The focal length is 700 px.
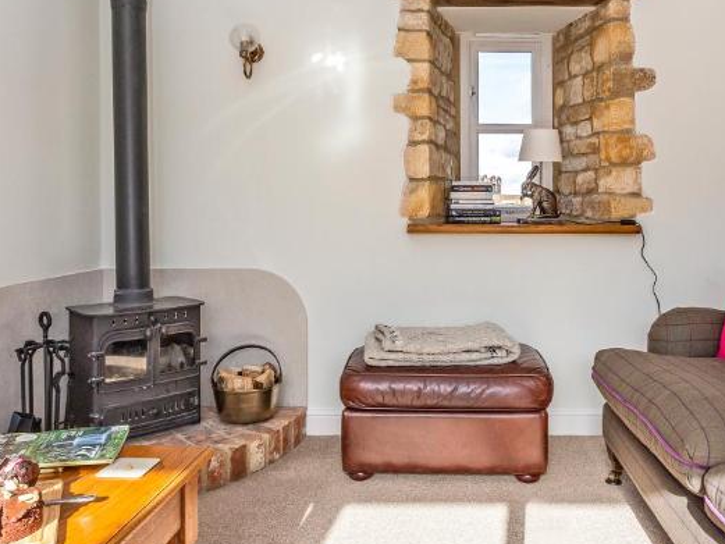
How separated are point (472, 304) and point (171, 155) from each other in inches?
62.5

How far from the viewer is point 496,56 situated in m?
4.27

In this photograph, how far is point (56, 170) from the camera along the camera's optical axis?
10.2ft

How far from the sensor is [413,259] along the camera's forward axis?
10.8 ft

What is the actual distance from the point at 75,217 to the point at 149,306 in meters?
0.66

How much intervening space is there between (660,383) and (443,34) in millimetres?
2206

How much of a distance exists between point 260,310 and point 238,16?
140cm

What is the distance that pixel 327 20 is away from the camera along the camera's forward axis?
322 cm

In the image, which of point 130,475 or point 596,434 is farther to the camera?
point 596,434

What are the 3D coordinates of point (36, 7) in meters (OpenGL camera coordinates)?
(-1.31, 1.08, -2.92)

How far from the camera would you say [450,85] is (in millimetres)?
3846

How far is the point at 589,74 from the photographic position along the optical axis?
339 cm

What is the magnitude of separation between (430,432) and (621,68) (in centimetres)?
185

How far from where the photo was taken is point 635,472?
7.32 ft

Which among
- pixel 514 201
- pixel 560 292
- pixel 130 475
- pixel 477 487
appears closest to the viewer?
pixel 130 475

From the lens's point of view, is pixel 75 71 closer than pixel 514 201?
Yes

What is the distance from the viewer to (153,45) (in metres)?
3.35

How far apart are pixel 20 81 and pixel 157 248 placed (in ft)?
3.12

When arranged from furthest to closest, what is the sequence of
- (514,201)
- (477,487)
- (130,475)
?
(514,201)
(477,487)
(130,475)

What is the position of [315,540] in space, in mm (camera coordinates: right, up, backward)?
(-136, -838, -2305)

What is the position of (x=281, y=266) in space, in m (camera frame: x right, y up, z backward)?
(-0.37, 0.04, -3.37)

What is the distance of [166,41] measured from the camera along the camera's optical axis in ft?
10.9
